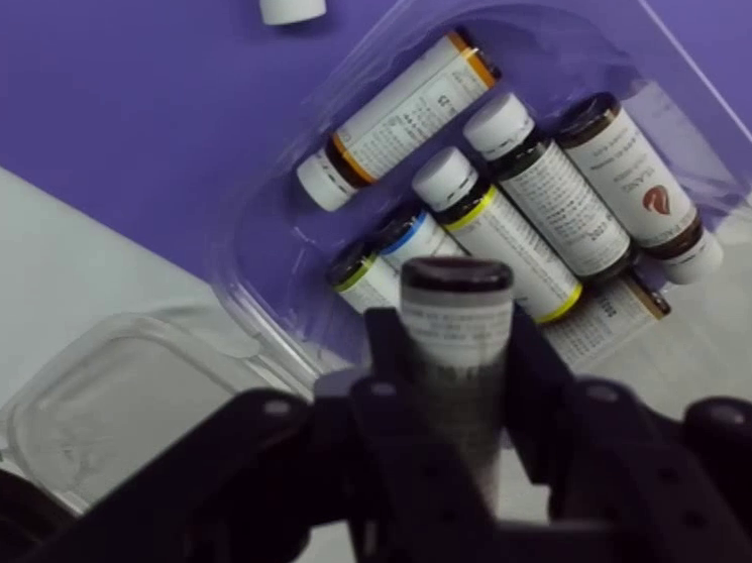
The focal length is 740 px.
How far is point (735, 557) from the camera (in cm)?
8.1
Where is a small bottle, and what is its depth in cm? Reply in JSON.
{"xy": [478, 215], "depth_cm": 26.8}
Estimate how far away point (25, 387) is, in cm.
34.2
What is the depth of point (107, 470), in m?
0.360
